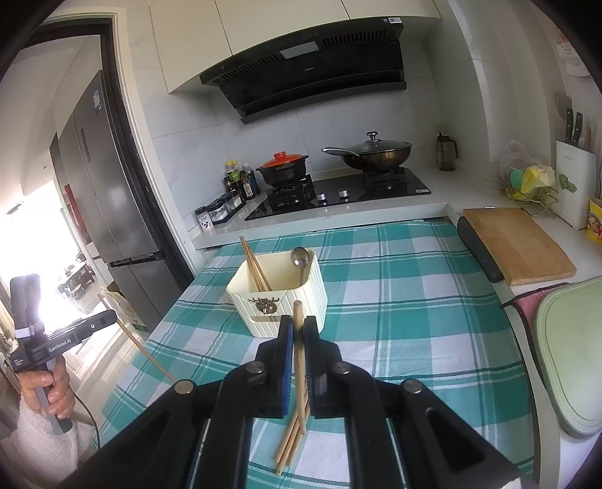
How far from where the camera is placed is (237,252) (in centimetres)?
83.6

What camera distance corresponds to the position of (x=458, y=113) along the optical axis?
0.653 metres

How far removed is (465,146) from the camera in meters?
0.701

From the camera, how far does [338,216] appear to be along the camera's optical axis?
73.3 centimetres

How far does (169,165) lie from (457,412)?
3.814ft

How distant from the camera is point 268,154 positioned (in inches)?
48.04

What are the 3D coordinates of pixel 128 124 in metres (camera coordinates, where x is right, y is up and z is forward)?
(-0.666, 0.540, 0.615)

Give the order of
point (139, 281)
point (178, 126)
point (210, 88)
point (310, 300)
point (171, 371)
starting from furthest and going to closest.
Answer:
point (139, 281) → point (210, 88) → point (178, 126) → point (171, 371) → point (310, 300)

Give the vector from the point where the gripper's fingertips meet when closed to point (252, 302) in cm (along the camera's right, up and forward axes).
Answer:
(-7.8, -3.7, 26.5)

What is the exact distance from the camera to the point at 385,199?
74.1cm

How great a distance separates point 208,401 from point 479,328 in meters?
0.431

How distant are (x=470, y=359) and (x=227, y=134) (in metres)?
1.469

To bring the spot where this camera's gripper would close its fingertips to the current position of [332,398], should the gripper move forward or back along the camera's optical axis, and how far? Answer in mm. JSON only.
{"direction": "back", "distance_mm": 57}

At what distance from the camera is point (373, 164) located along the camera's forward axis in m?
0.780

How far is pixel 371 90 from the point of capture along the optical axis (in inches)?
32.80

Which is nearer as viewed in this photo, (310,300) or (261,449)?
(261,449)

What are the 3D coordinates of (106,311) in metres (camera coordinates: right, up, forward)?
(-0.241, -0.065, 0.214)

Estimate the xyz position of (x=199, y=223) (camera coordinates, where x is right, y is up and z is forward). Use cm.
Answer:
(-45.1, 16.9, 100.1)

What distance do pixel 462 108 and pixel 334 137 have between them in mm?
684

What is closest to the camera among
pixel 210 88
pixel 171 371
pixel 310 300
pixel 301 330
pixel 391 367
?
pixel 301 330

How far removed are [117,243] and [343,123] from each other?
1.444 m

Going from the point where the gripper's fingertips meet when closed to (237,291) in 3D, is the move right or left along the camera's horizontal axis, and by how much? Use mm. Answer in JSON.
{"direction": "left", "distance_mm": 115}

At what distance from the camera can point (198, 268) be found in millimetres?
979

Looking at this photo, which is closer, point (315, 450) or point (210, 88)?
point (315, 450)

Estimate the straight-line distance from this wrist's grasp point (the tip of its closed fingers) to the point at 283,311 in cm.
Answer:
26.7

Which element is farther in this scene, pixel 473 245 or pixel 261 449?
pixel 473 245

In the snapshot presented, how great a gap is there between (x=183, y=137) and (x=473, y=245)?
1.198 metres
